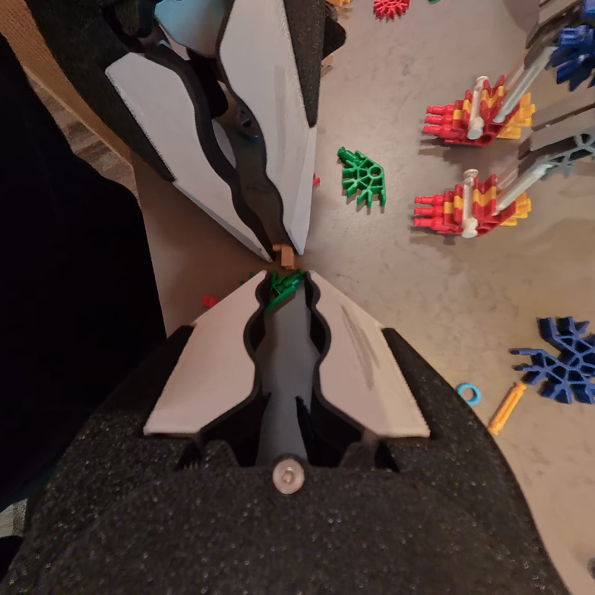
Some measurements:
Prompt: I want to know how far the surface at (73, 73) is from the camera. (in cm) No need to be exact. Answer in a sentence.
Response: The camera is separated from the surface at (73, 73) by 10 cm.

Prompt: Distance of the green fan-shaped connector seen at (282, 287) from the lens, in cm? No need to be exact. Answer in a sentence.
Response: The green fan-shaped connector seen at (282, 287) is at a depth of 16 cm.

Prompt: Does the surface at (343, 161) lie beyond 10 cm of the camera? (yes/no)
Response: yes

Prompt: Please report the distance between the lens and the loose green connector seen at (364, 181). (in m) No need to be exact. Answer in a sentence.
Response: In camera coordinates, the loose green connector seen at (364, 181) has a depth of 0.16 m.

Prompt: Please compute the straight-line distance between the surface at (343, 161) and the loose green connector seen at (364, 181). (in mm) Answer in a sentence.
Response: Measured in 3D, the distance from the surface at (343, 161) to the loose green connector seen at (364, 181) is 21 mm.

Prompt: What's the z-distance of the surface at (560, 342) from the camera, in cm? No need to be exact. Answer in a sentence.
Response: The surface at (560, 342) appears at a camera distance of 12 cm.

